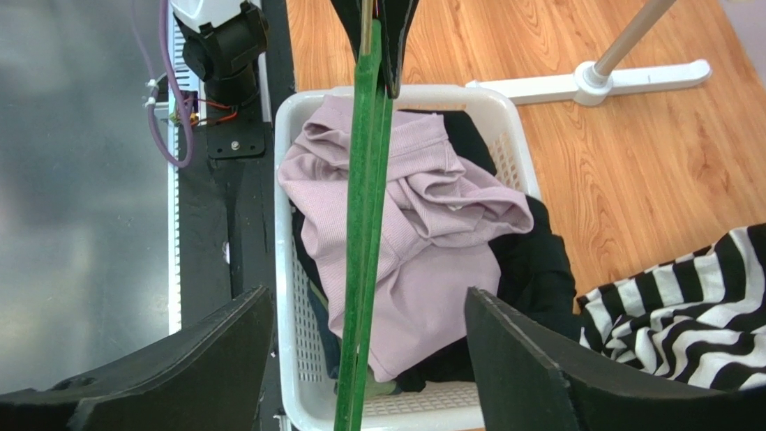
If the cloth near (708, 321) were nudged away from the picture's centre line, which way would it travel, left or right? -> right
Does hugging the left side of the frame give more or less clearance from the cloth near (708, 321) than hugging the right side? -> more
